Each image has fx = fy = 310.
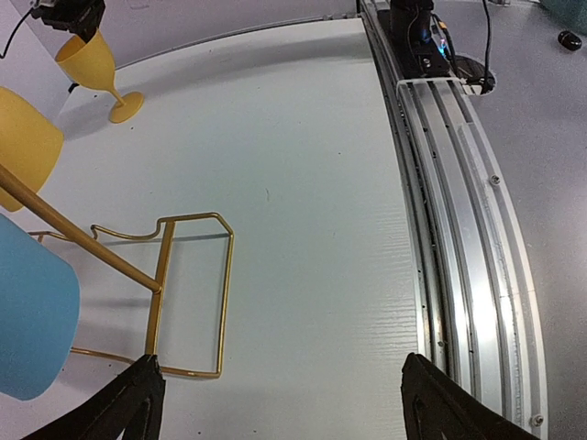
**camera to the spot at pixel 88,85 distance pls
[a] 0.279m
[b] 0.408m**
[b]

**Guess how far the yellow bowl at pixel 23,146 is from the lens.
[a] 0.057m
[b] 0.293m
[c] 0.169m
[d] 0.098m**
[c]

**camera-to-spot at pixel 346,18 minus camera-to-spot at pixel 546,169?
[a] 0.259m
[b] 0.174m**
[a]

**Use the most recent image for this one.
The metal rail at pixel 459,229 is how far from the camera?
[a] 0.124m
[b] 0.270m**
[b]

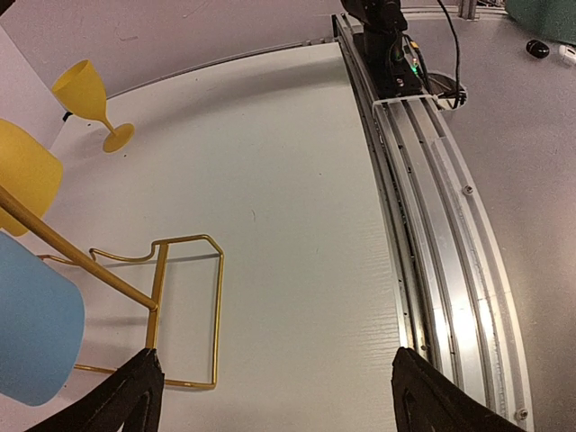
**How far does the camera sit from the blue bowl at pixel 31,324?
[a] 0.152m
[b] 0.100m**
[b]

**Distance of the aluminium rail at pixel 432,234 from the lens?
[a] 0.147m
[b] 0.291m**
[b]

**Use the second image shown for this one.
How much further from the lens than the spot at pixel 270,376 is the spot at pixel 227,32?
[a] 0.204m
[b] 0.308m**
[b]

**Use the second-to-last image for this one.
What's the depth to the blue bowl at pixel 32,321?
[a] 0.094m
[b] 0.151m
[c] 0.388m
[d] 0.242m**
[a]

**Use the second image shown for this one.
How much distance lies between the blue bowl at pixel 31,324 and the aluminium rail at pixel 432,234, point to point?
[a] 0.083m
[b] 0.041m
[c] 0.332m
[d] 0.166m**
[c]

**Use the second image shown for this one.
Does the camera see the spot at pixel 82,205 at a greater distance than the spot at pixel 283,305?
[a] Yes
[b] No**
[a]

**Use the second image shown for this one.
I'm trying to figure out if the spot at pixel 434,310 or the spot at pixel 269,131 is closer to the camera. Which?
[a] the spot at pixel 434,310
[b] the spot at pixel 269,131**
[a]

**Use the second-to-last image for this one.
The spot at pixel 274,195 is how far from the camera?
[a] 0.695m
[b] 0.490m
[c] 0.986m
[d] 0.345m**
[d]

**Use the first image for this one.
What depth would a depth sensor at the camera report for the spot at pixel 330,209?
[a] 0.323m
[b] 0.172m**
[a]

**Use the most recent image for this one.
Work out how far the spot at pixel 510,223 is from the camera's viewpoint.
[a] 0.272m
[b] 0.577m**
[a]

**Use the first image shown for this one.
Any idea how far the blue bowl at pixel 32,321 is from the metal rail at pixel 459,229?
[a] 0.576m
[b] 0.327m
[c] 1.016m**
[b]

